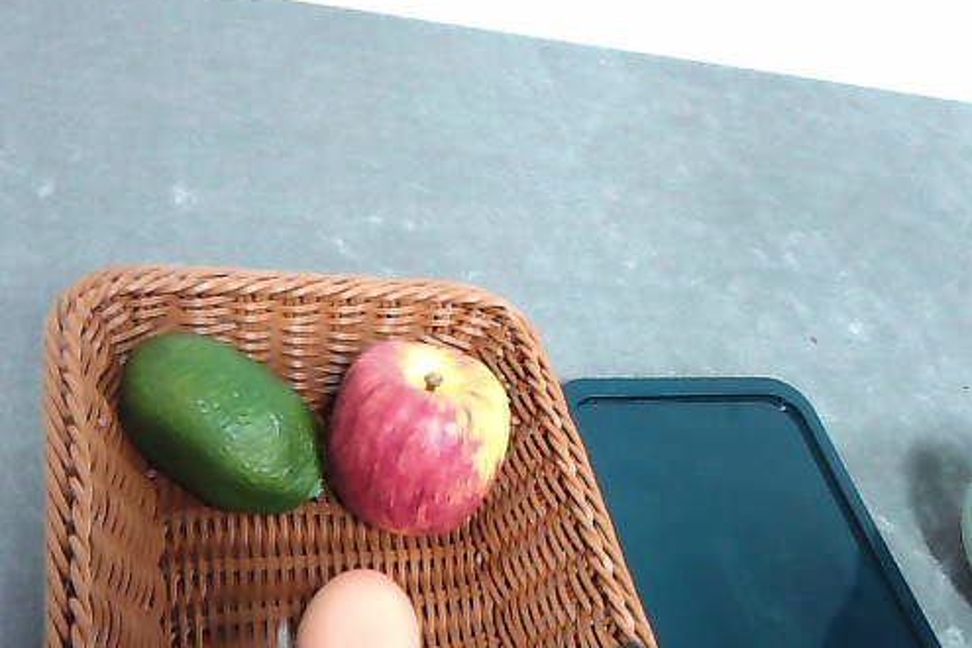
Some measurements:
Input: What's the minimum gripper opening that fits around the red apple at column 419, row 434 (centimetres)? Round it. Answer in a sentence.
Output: Side to side, the width of the red apple at column 419, row 434 is about 7cm.
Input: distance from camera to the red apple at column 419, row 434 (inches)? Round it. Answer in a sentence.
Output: Seen from the camera, the red apple at column 419, row 434 lies at a depth of 13in.
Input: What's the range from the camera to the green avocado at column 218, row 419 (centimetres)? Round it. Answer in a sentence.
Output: Along the camera's viewing axis, the green avocado at column 218, row 419 is 32cm out.
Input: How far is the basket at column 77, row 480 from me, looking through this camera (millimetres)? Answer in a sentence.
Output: The distance between the lens and the basket at column 77, row 480 is 289mm.
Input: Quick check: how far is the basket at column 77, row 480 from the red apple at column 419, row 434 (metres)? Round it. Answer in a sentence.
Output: The segment joining the basket at column 77, row 480 and the red apple at column 419, row 434 has a length of 0.11m.
